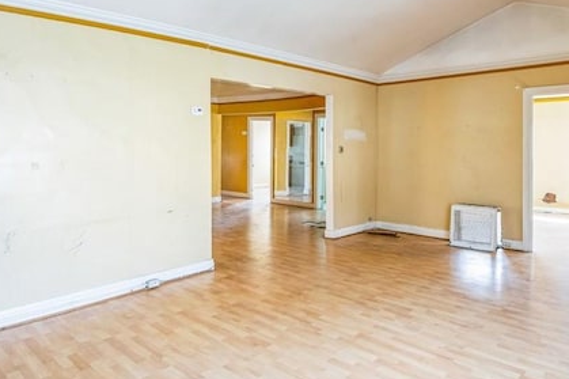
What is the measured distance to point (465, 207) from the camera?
5802 mm

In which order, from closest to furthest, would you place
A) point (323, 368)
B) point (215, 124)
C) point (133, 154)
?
point (323, 368), point (133, 154), point (215, 124)

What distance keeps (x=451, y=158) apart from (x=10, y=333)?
5.50 m

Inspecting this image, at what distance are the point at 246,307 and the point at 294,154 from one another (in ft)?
24.3

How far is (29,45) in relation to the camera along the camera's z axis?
3.38m

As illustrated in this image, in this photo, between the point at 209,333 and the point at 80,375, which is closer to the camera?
the point at 80,375

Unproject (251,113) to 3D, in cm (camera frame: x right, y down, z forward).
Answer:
(-77, -186, 1020)

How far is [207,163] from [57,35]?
1817mm

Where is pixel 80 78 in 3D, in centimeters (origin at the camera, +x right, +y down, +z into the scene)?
(-174, -96, 366)

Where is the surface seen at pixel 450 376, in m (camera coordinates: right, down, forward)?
(0.99, 1.10, 2.55)

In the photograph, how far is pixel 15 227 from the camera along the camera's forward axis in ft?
11.3

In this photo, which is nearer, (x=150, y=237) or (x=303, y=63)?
(x=150, y=237)

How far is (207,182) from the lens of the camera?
15.4 feet

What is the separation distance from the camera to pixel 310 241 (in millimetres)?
6184

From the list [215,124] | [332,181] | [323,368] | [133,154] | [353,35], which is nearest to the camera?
[323,368]

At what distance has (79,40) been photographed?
3632mm

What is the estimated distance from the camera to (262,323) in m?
3.38

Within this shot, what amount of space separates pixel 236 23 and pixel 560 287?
4.18 m

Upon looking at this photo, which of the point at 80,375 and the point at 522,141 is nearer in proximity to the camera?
the point at 80,375

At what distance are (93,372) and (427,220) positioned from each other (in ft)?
16.5

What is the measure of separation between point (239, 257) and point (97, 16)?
10.1 feet

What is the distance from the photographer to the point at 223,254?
5.51 meters

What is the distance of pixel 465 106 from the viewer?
5.91 meters
